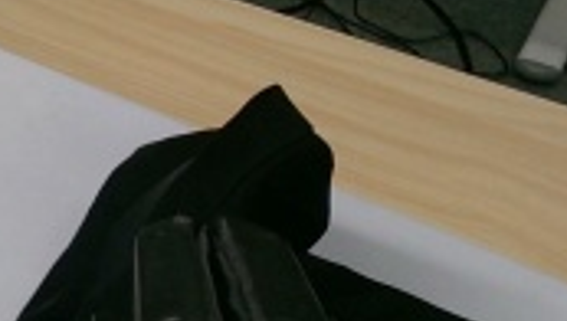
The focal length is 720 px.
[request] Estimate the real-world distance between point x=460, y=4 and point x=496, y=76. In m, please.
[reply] 0.189
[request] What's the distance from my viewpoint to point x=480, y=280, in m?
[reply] 0.232
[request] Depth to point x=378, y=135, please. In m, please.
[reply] 0.299
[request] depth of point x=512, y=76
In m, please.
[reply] 1.296
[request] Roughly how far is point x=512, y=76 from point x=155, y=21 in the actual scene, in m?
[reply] 1.049
